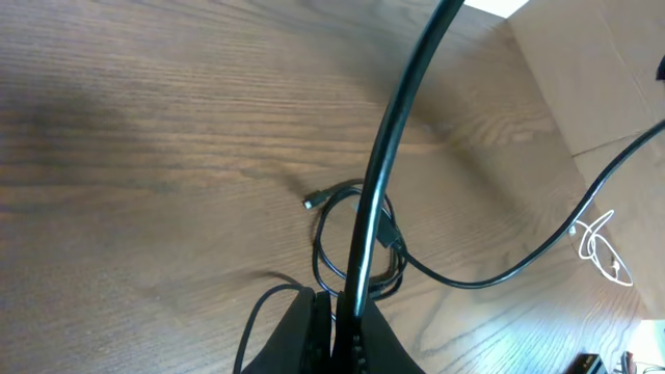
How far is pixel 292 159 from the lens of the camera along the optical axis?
36.8 centimetres

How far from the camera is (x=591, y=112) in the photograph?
797mm

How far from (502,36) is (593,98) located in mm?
260

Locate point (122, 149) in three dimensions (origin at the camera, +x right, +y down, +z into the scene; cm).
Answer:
(-17.6, -3.2, 27.7)

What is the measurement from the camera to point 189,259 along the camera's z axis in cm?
27.8

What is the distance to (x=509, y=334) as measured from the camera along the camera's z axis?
1.552 feet

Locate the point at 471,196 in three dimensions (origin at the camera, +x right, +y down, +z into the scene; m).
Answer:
(0.215, 0.015, 0.532)

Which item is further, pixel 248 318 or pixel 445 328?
pixel 445 328

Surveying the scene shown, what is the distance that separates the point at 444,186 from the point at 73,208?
1.435 feet

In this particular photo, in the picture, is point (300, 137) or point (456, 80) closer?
point (300, 137)

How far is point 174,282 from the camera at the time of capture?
10.46 inches

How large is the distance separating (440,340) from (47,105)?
17.57 inches

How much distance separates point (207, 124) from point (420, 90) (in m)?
0.360

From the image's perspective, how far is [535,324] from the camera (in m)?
0.513

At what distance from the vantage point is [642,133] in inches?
28.85

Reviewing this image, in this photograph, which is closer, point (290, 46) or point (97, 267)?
point (97, 267)

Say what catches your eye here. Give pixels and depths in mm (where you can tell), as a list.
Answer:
- small black coil (399, 252): 404 mm
- cable (400, 104)

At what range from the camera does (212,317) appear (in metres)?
0.272
